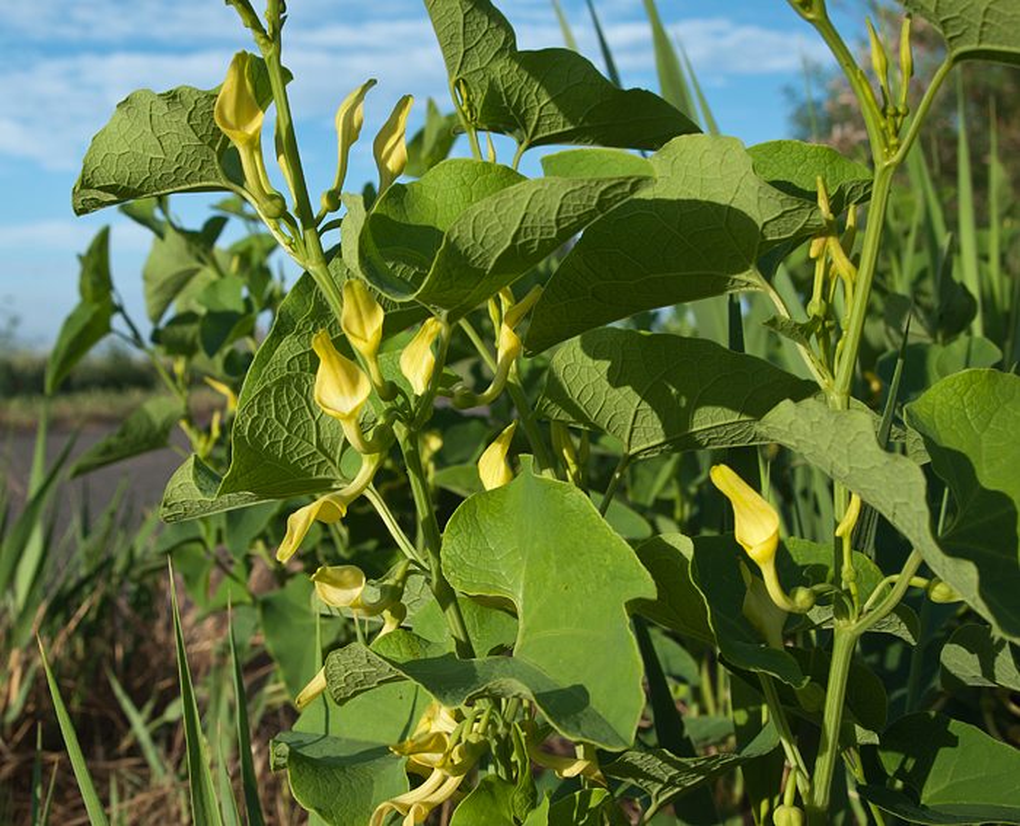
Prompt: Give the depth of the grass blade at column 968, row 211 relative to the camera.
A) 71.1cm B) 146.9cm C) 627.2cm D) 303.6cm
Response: A

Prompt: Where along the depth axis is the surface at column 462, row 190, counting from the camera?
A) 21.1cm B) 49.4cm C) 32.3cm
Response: C

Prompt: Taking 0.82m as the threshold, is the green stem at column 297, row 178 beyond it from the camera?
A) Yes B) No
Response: B

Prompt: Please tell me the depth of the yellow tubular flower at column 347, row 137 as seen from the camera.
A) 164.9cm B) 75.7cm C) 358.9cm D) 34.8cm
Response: D

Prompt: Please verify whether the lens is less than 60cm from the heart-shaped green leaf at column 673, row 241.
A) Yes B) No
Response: A

